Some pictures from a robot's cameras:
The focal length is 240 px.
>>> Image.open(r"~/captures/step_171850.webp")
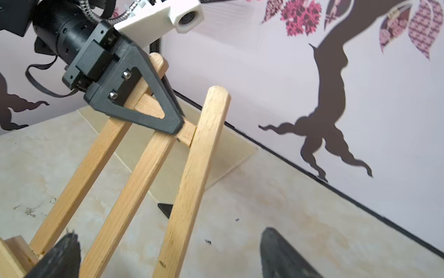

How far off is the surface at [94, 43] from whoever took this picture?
181 mm.
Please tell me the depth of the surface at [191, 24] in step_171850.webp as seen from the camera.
239 mm.
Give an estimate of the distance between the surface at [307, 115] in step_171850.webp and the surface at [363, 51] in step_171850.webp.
166 mm.
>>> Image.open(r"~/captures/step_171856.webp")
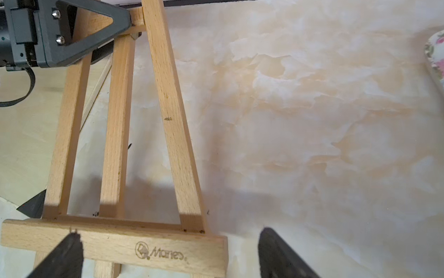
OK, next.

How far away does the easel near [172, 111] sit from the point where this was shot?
181 mm.
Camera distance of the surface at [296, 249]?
207 mm.
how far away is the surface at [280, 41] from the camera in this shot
284 mm.
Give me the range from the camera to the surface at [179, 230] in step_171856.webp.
176 mm.
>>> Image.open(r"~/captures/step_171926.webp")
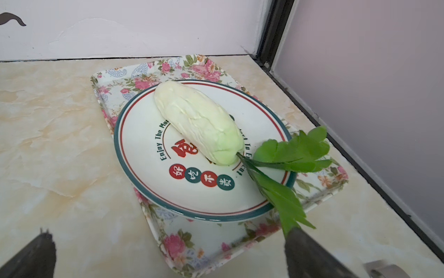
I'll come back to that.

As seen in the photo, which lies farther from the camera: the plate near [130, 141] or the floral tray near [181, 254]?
The plate.
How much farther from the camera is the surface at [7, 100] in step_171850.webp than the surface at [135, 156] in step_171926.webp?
308 mm.
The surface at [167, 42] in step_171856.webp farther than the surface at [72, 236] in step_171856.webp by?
102 mm.
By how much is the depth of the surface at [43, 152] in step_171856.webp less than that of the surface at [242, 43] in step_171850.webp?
368 mm.
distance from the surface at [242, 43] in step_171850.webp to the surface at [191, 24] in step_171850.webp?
438 mm.
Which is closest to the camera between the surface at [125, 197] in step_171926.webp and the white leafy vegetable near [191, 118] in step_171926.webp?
The surface at [125, 197] in step_171926.webp.
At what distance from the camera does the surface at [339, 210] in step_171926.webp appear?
282 mm.
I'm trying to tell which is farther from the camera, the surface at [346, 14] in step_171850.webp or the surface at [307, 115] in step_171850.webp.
The surface at [307, 115] in step_171850.webp.
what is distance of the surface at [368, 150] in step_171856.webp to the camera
226 mm.
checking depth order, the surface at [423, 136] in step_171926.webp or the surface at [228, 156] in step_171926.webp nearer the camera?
The surface at [228, 156] in step_171926.webp.
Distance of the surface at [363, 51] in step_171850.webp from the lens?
511 mm.
